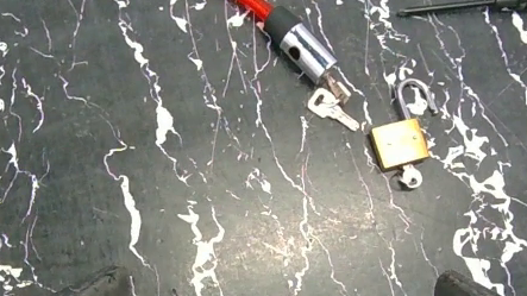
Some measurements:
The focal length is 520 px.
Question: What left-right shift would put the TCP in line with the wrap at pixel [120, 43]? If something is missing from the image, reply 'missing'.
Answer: missing

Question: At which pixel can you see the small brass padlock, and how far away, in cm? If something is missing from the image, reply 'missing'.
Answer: [399, 144], 37.3 cm

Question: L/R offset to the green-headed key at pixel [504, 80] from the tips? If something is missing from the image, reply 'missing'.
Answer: missing

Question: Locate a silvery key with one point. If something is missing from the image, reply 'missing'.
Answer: [334, 108]

